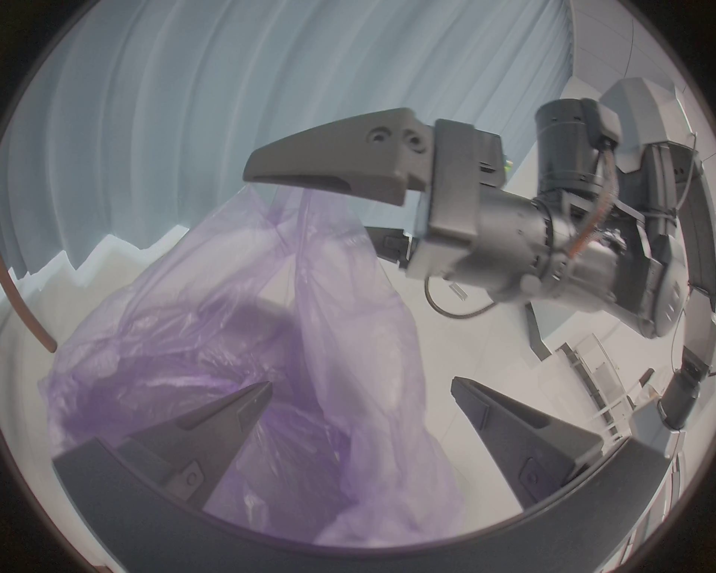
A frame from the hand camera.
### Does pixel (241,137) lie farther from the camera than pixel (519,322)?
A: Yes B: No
B

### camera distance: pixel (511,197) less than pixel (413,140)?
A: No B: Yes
A

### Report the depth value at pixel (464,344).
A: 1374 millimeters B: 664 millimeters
B

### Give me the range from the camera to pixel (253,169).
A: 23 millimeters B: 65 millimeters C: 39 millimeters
B

